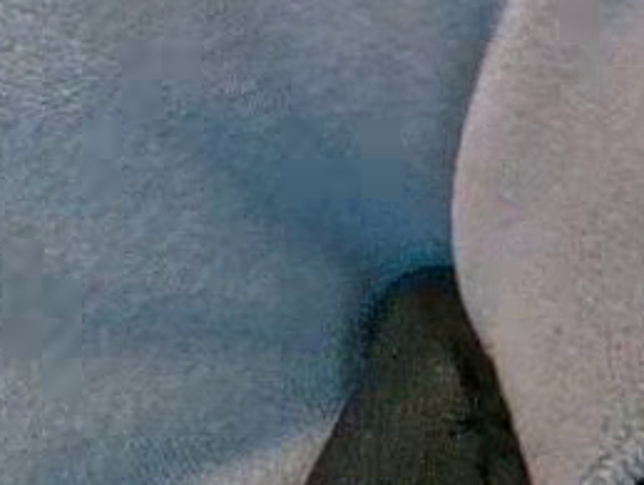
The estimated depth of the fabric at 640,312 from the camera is 0.07 m.
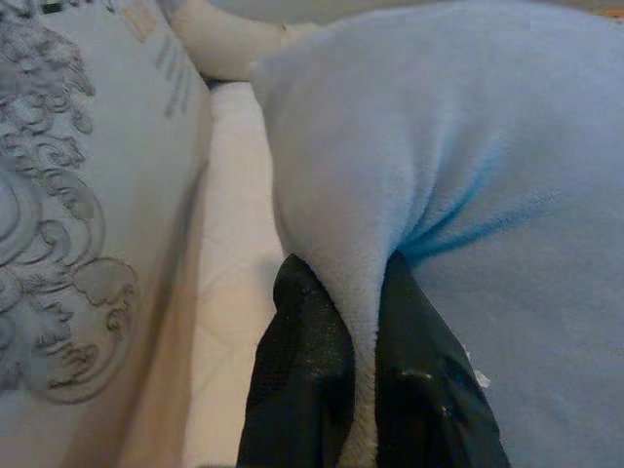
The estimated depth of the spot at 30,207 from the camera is 0.22 m.
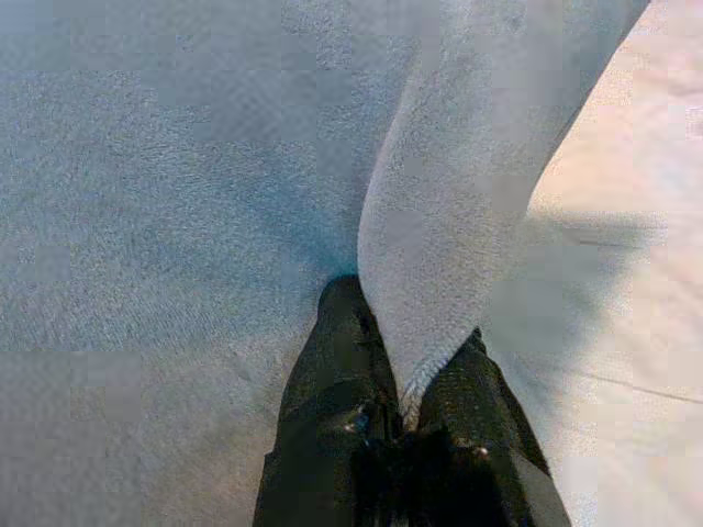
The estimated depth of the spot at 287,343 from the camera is 0.09 m.
